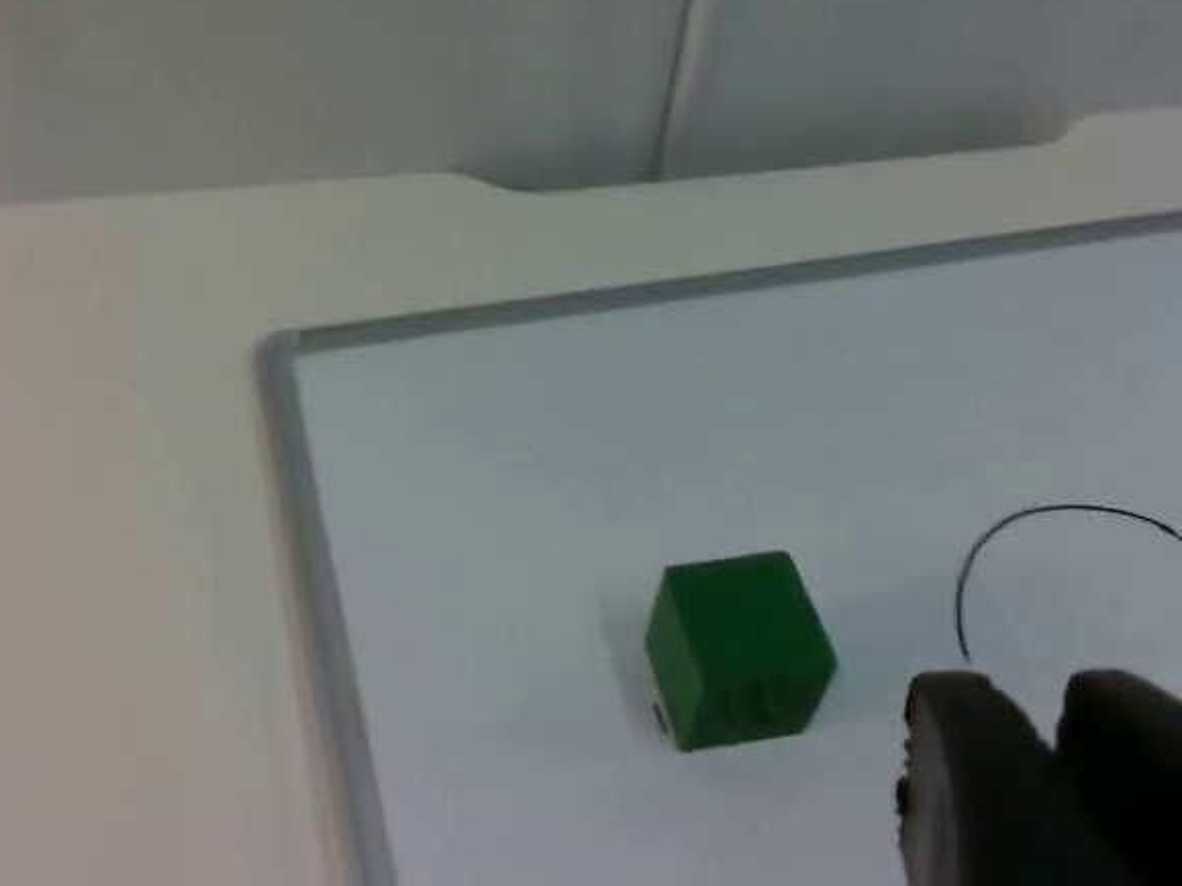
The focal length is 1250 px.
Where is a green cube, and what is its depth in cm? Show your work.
Location: (744, 662)
Opposite edges: (725, 560), (755, 739)
Apparent span = √((755 - 725)² + (739 - 560)²) = 181 px
Real span ≈ 6.6 cm
Distance from the camera = focal length · real span / apparent span = 1250 · 6.6 / 181 = 45.6 cm
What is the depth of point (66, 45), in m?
0.60
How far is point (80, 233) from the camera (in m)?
0.64
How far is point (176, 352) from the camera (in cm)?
58.9
